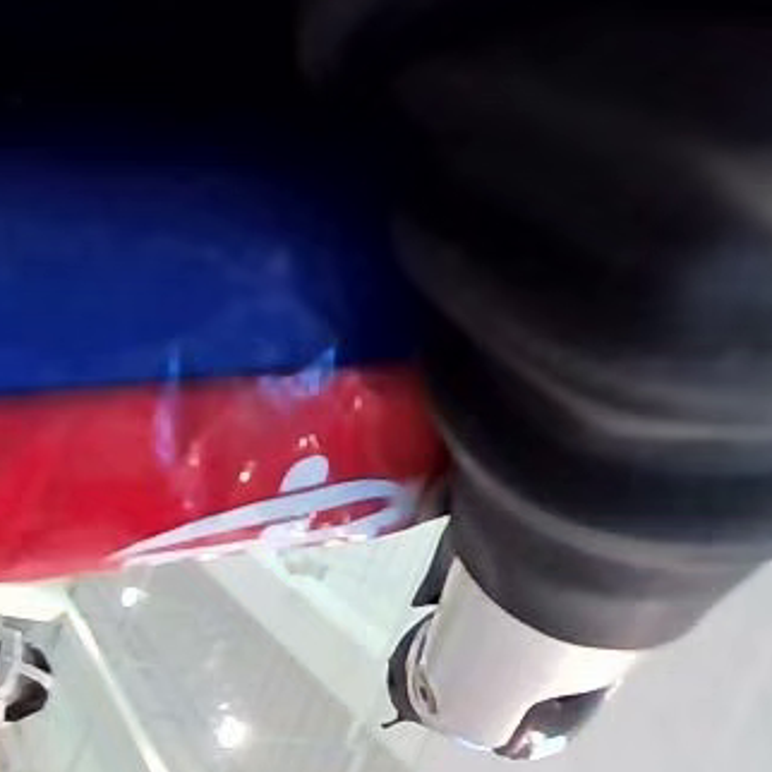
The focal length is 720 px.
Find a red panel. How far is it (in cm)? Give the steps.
Pixel: (113, 490)
Endpoints: (114, 390), (134, 542)
Apparent size = √((134 - 114)² + (542 - 390)²) = 153 px
Real size ≈ 1.3 cm
Depth = focal length · real size / apparent size = 720 · 1.3 / 153 = 6.1 cm
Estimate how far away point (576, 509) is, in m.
0.068
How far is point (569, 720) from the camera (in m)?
0.123
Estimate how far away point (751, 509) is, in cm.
6.8
